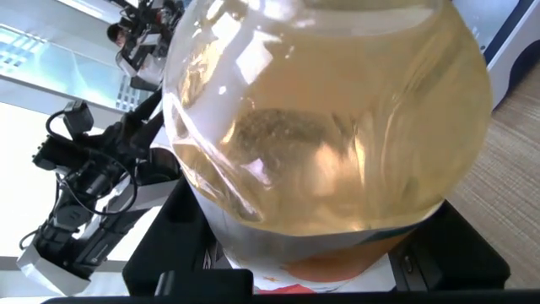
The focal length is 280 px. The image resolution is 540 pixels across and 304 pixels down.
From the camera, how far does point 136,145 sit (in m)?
0.452

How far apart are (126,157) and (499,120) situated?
0.520 m

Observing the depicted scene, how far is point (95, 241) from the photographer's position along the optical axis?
0.517 meters

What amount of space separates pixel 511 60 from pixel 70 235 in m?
0.682

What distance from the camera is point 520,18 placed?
23.7 centimetres

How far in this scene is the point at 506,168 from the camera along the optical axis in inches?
10.72

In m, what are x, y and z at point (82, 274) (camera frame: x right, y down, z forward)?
(-0.372, 0.246, 0.545)

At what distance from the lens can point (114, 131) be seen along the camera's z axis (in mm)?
470

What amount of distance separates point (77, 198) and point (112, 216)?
0.076 m

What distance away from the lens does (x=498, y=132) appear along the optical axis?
0.287m

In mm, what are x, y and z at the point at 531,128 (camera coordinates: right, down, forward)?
(256, -22, 266)

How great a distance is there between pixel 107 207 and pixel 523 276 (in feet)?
1.856

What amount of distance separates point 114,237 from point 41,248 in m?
0.130

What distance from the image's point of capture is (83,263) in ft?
1.758

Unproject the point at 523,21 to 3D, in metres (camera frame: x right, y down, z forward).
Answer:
(0.220, -0.111, 0.236)

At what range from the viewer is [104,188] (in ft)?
1.554

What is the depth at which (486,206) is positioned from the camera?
0.906 feet

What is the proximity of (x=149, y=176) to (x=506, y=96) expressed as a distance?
1.695 feet

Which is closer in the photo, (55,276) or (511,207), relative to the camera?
(511,207)

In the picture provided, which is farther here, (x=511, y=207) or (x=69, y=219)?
(x=69, y=219)

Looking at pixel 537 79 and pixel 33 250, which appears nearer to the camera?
pixel 537 79
